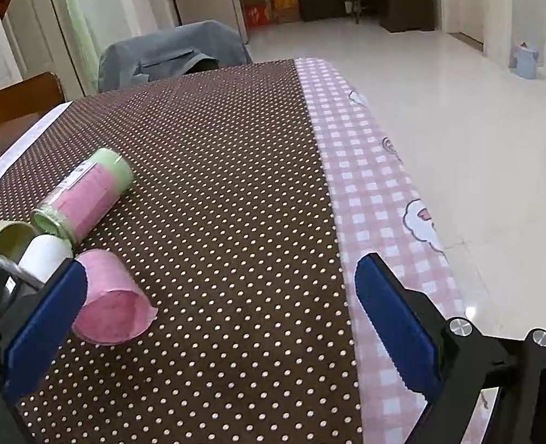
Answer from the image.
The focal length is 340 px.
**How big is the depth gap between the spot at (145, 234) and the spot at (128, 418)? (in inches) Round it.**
That's about 6 inches.

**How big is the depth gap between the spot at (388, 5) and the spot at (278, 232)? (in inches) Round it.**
That's about 105 inches.

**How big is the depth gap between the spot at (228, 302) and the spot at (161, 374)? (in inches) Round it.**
That's about 2 inches.

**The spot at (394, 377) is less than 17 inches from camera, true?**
yes

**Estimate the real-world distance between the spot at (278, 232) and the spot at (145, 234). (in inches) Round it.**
Somewhere around 6 inches.

